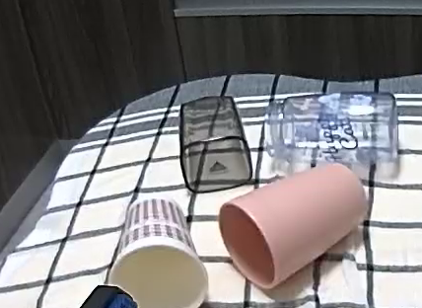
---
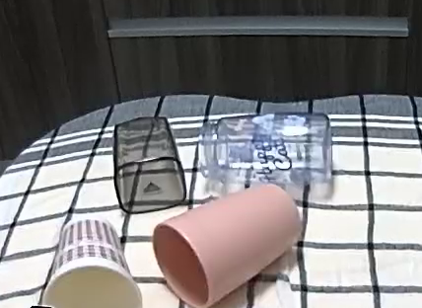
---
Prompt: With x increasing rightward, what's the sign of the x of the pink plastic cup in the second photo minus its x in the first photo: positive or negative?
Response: negative

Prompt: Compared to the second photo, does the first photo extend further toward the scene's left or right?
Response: left

